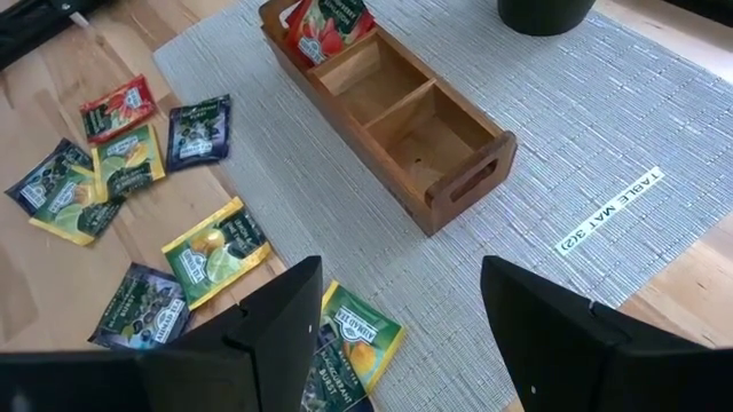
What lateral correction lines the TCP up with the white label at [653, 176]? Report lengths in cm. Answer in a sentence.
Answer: Laterally, the white label at [653, 176] lies away from the gripper tips by 19.2 centimetres right.
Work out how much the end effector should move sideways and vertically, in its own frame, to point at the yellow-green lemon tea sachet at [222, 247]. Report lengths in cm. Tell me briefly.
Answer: Go 13.4 centimetres left and 8.1 centimetres down.
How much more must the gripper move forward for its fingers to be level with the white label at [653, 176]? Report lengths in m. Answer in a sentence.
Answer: Measured along the approach axis, the fingertips are short of the white label at [653, 176] by 0.162 metres.
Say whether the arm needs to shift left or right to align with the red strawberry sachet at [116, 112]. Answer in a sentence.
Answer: In this image, the red strawberry sachet at [116, 112] sits on the gripper's left.
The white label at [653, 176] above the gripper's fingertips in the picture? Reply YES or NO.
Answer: YES.
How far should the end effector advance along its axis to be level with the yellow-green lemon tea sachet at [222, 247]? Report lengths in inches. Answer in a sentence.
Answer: Projected onto the approach axis, the distance from the fingertips to the yellow-green lemon tea sachet at [222, 247] comes to 6.8 inches.
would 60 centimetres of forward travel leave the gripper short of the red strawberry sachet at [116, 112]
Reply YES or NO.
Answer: NO
